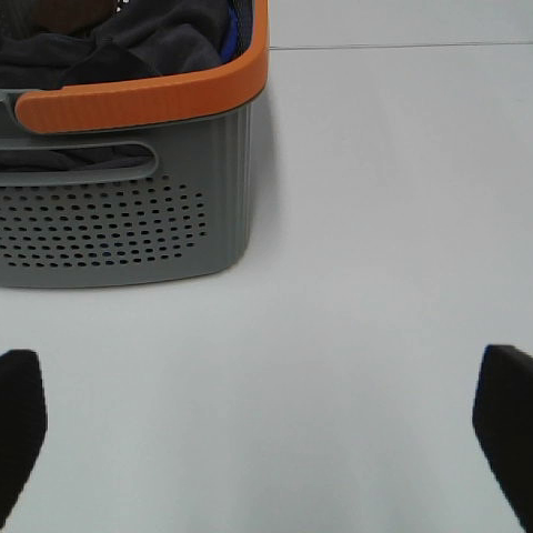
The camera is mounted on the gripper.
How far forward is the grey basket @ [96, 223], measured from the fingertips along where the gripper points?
approximately 259 millimeters
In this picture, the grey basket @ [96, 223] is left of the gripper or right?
left
